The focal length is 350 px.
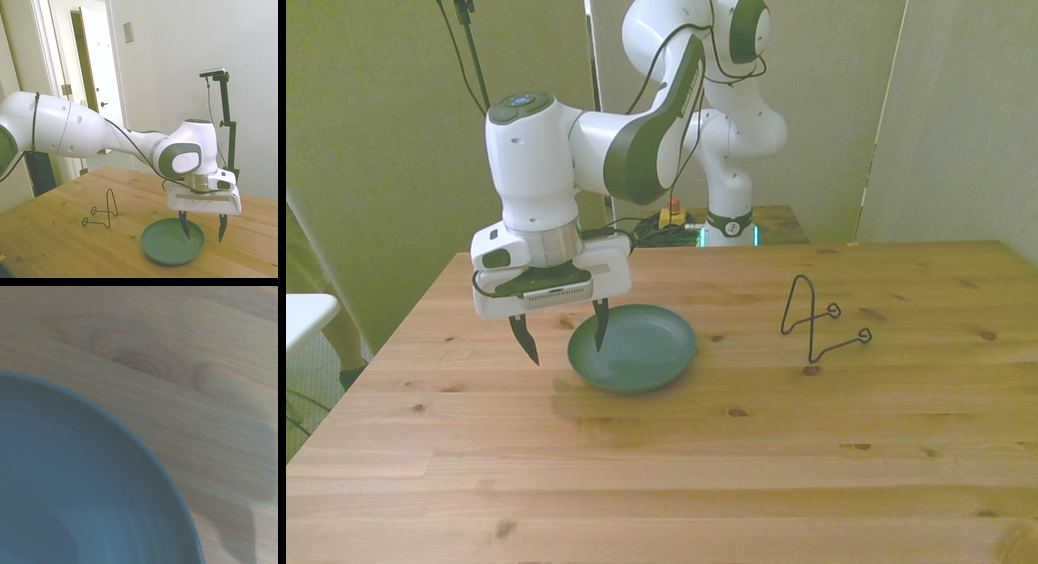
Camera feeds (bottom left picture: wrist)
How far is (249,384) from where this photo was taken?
187 millimetres

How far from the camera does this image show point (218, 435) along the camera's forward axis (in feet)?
0.60

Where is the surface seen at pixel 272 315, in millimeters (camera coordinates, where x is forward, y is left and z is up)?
(191, -71, 58)

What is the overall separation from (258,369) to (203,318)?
0.04m

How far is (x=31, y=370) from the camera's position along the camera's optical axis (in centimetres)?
17.8

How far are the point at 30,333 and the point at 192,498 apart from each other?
119 millimetres

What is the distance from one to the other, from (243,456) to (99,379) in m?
0.09

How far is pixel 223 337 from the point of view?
0.19m

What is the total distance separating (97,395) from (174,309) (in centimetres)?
6.1

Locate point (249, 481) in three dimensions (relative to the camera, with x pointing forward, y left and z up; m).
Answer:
(0.183, -0.057, -0.029)

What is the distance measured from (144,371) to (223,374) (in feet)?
0.14

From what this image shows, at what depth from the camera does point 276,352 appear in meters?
0.19

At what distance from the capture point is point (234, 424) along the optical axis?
0.18 m

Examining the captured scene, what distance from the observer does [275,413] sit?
0.613 feet

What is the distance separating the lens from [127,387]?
183mm

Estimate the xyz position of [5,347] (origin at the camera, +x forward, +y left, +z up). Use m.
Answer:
(0.179, 0.068, 0.040)

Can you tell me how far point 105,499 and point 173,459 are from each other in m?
0.04

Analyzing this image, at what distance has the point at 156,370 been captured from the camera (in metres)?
0.18
